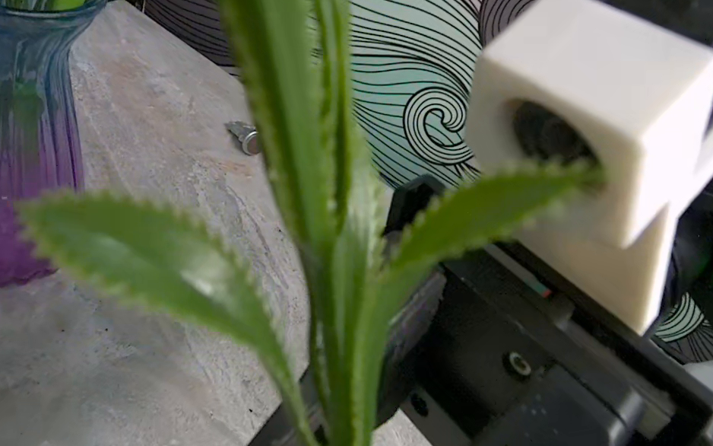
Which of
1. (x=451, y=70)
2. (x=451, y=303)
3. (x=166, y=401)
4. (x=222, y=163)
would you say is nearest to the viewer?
(x=451, y=303)

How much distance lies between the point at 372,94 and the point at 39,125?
46.3 cm

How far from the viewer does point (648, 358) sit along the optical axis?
132 millimetres

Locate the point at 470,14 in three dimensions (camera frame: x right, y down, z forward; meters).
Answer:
(0.138, -0.239, 0.614)

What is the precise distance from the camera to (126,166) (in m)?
0.517

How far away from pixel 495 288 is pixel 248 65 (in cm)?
10.7

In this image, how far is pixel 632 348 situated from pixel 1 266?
0.406 meters

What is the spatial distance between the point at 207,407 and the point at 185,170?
0.248 meters

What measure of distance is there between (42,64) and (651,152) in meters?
0.319

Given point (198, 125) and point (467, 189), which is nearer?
point (467, 189)

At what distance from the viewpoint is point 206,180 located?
55.1 cm

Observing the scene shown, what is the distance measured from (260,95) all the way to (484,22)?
24.15 inches

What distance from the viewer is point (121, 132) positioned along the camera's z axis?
0.545 metres

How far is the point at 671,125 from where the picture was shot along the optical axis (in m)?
0.078

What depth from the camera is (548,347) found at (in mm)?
135

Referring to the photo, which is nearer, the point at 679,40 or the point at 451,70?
the point at 679,40

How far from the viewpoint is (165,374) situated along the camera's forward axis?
1.313 ft

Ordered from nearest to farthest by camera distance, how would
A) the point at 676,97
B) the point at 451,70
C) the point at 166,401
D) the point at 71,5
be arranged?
the point at 676,97
the point at 71,5
the point at 166,401
the point at 451,70

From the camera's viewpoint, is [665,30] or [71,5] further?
[71,5]

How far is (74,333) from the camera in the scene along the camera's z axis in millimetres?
389

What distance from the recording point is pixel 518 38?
0.282 feet

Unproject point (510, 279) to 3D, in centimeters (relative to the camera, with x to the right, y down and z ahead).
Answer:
(4.4, 1.5, 14.9)

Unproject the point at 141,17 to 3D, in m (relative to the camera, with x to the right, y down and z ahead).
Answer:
(-0.308, -0.275, 0.706)
